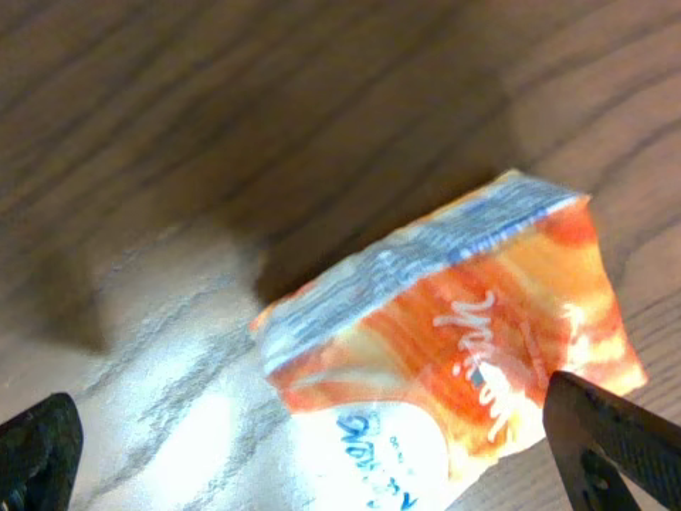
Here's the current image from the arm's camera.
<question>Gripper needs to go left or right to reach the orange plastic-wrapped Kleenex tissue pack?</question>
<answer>I'd say right.</answer>
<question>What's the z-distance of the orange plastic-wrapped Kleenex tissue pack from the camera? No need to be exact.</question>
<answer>Depth: 87 mm.</answer>
